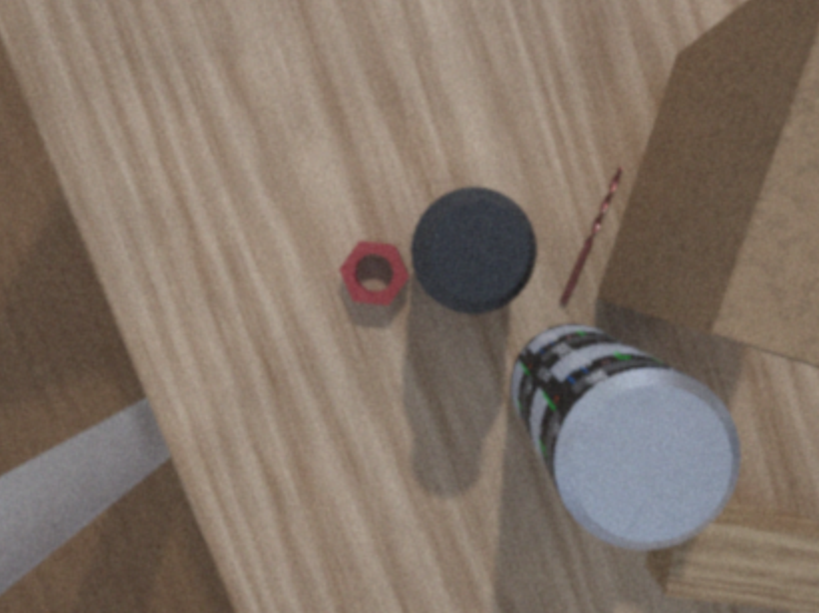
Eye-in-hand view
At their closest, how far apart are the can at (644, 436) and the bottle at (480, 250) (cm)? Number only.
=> 2.6
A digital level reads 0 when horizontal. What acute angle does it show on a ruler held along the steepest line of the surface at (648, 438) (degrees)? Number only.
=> 0
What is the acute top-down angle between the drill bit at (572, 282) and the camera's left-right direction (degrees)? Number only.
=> 68
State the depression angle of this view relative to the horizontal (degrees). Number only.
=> 85
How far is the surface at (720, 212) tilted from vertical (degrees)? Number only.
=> 0
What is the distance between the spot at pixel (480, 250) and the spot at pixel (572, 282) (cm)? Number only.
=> 11.3
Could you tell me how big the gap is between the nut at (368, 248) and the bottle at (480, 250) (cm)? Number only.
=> 0.5
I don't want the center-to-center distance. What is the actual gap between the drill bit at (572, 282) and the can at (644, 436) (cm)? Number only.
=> 0.8
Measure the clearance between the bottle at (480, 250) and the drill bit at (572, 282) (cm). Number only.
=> 2.5
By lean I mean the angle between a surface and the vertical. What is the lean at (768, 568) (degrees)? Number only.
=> 90
